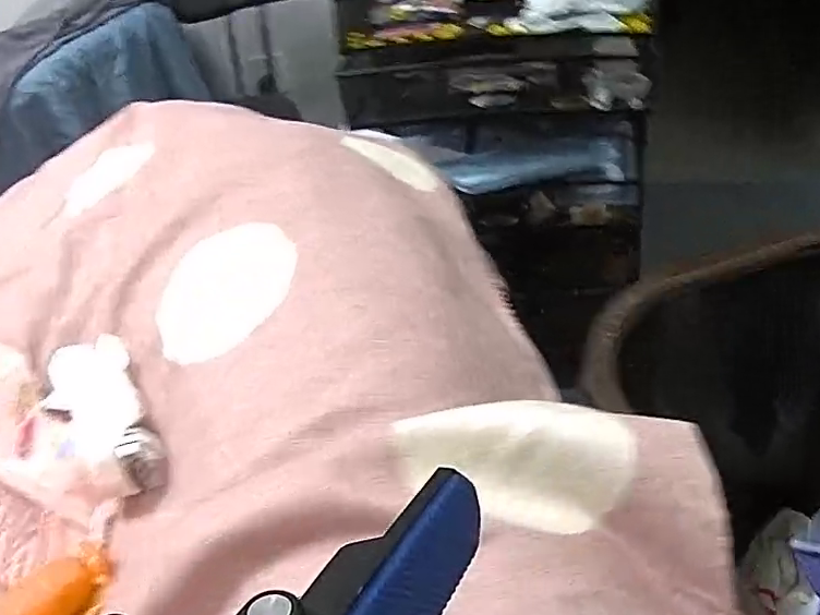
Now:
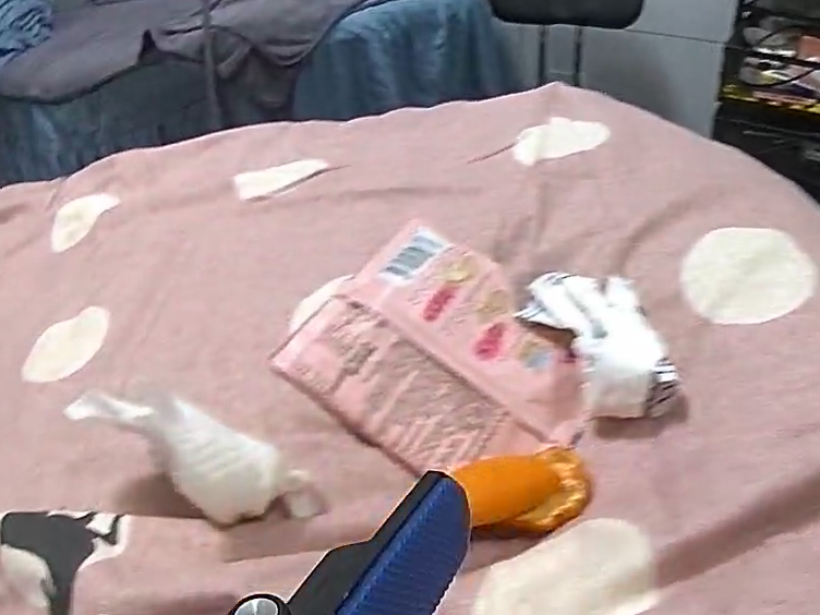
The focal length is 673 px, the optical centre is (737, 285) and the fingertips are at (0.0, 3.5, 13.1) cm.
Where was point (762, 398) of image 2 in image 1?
[209, 452]
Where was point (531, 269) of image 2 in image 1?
[54, 348]
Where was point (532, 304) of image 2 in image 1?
[50, 389]
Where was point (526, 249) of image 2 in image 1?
[53, 325]
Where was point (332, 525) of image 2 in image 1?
out of view
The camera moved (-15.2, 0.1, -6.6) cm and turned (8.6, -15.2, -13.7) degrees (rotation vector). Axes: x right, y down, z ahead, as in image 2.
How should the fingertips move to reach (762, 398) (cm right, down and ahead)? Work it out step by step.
In image 1: (209, 452)
Lens distortion: too large to triangulate
Depth: about 27.1 cm
Right of the camera = (x - centre x) * depth / focal length = (762 - 737) * 27.1 / 673 = 1.0 cm
Down from the camera = (y - centre y) * depth / focal length = (398 - 285) * 27.1 / 673 = 4.6 cm
From the fingertips = (right, down, depth) - fingertips = (1.0, 4.6, 27.1) - (0.0, 3.5, 13.1) = (1.0, 1.1, 14.0) cm
If I closed now, would that point be between the fingertips? no
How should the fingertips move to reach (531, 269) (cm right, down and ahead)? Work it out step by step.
In image 1: (54, 348)
Lens distortion: too large to triangulate
Depth: about 32.3 cm
Right of the camera: about -10.2 cm
Down from the camera: about -0.8 cm
From the fingertips = (right, down, depth) - fingertips = (-10.2, -0.8, 32.3) - (0.0, 3.5, 13.1) = (-10.2, -4.3, 19.2) cm
If I closed now, would that point be between the fingertips? no
